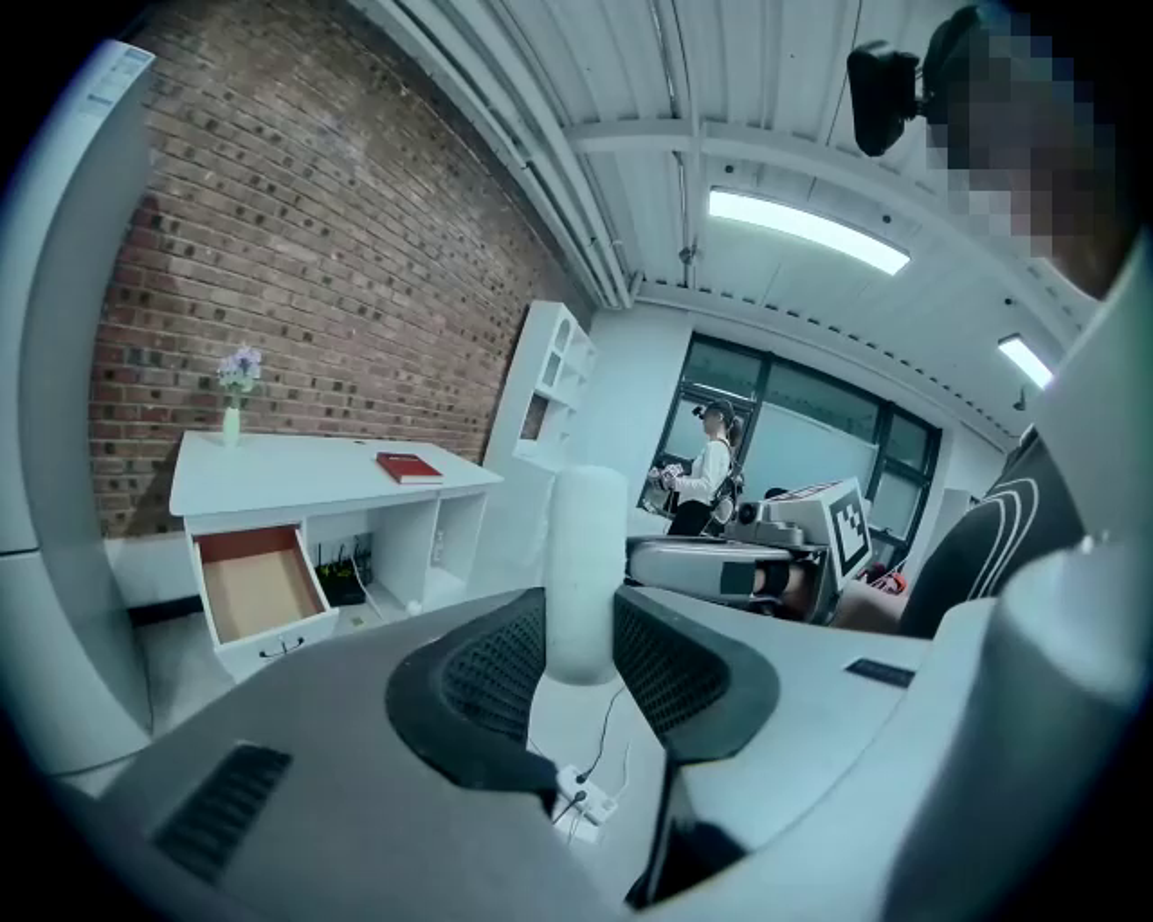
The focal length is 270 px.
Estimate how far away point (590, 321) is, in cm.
327.4
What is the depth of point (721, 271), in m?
2.342
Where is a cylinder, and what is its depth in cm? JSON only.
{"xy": [581, 568], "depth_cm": 9.7}
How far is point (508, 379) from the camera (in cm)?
211.4
